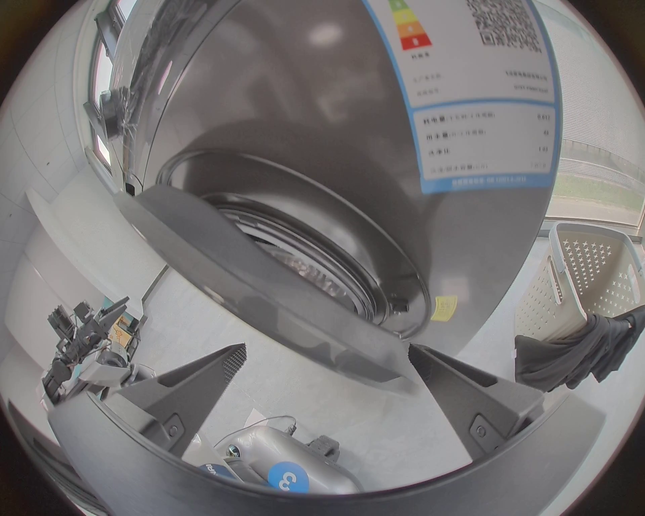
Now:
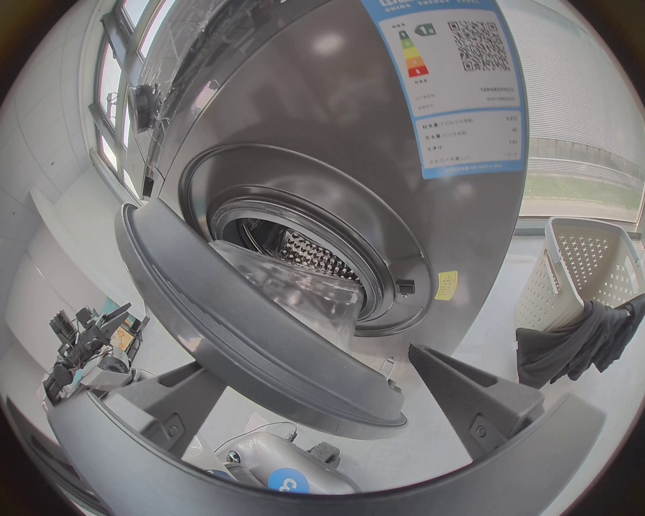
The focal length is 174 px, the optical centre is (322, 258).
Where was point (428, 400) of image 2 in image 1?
[423, 407]
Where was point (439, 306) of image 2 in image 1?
[435, 325]
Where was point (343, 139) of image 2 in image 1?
[319, 141]
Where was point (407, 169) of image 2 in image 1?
[402, 179]
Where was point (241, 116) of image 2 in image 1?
[204, 118]
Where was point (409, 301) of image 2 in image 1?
[403, 318]
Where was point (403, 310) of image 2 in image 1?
[397, 325]
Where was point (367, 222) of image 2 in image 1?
[354, 239]
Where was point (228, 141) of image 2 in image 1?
[195, 146]
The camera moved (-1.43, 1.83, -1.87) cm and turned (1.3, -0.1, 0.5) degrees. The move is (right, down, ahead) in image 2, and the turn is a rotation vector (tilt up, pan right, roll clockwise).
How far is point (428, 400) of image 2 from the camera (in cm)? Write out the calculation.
Same point in image 1: (423, 407)
Lens distortion: too large to triangulate
Estimated depth: about 37.6 cm
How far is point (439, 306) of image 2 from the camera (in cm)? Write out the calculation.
Same point in image 1: (435, 325)
Lens distortion: too large to triangulate
Estimated depth: about 18.1 cm
